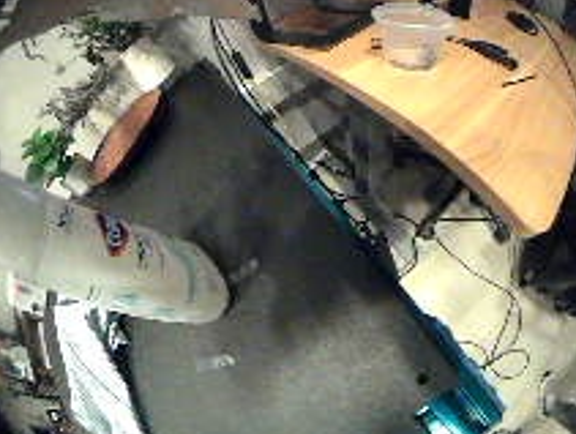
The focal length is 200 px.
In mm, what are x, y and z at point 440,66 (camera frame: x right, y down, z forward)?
(229, -231, 211)

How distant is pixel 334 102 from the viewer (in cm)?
88.0

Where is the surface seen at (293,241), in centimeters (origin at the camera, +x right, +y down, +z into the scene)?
(0.5, 2.2, 18.7)

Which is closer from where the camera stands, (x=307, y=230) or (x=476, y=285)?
(x=307, y=230)

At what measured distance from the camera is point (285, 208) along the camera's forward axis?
202mm

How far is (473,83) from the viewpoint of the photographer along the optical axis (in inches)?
7.18

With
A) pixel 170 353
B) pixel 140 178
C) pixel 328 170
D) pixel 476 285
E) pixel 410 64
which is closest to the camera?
pixel 170 353

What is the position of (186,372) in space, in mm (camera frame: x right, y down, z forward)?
(-111, 165, 175)

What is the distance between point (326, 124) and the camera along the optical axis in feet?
3.20

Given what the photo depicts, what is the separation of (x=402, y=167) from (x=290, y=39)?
88.1cm

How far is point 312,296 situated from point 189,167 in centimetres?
24.0

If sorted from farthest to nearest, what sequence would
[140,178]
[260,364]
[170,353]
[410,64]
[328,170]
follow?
1. [328,170]
2. [140,178]
3. [410,64]
4. [170,353]
5. [260,364]

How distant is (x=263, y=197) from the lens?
21.5 centimetres

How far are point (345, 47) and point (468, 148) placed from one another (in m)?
0.28

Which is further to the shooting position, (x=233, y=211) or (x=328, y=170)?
(x=328, y=170)

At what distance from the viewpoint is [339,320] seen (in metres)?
0.15

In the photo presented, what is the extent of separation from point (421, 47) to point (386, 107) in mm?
105

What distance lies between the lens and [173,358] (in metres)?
0.18

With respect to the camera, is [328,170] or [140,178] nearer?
[140,178]

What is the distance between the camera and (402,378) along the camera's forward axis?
0.12m

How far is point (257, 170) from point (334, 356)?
199 mm

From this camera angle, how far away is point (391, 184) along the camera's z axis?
96.2cm

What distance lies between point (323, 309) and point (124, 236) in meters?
0.16
